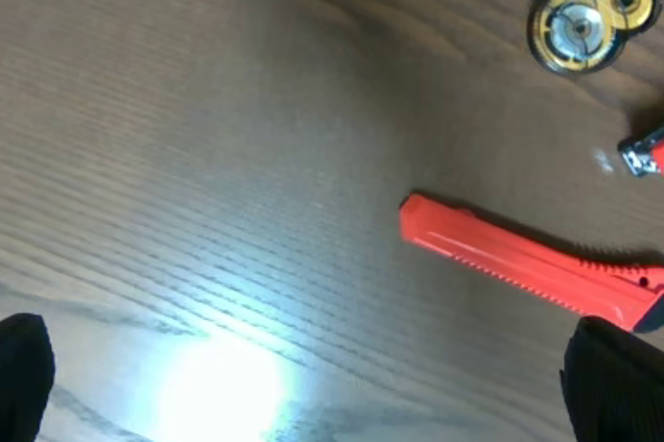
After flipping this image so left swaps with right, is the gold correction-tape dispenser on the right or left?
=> left
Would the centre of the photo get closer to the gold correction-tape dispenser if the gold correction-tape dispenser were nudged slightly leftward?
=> yes
